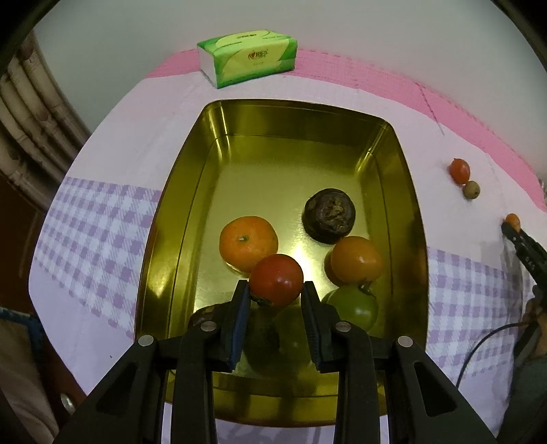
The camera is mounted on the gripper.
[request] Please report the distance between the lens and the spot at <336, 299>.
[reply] 12.4 cm
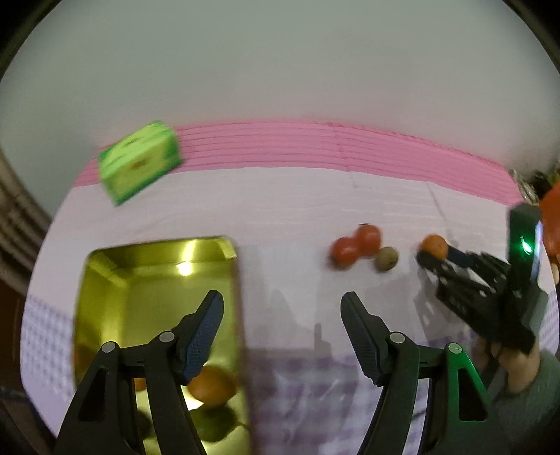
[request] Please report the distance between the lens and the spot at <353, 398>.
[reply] 14.7 cm
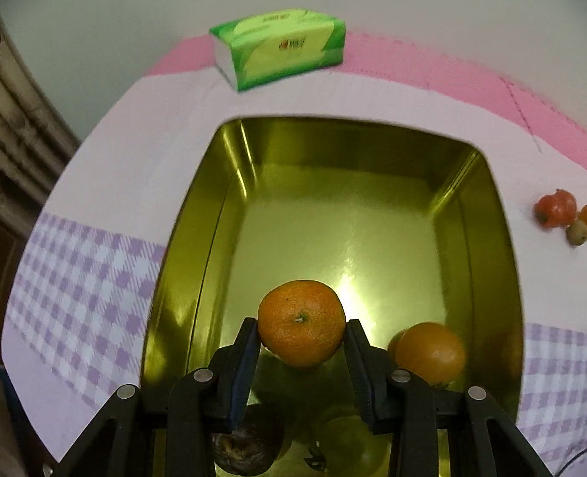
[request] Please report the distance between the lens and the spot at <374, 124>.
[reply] 14.5 cm
